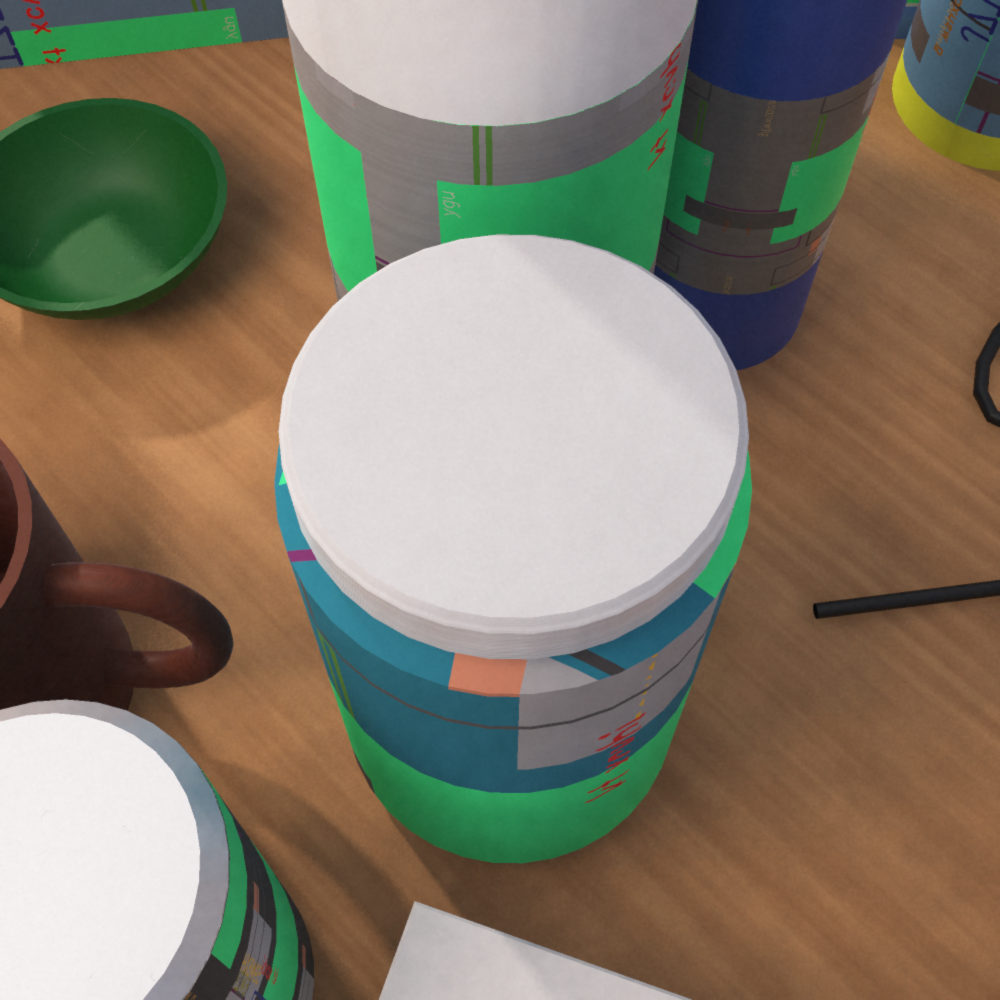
Q: Which is closest to the camera between the jar at [512, 531] and the surface at [684, 909]?
A: the jar at [512, 531]
Q: Which is closest to the camera between the bowl at [104, 207] and the mug at [87, 638]?
A: the mug
Q: Which is closest to the camera between the surface at [168, 822] and the surface at [122, 546]?
A: the surface at [168, 822]
Q: Find the depth of the surface at [18, 731]. (Unit: cm)
A: about 22.8 centimetres
Q: Looking at this photo, what's the depth of the surface at [156, 914]? (Unit: cm)
A: about 21.3 centimetres
Q: How much distance separates the camera from the surface at [570, 698]? (Unit: cm)
A: about 22.6 centimetres
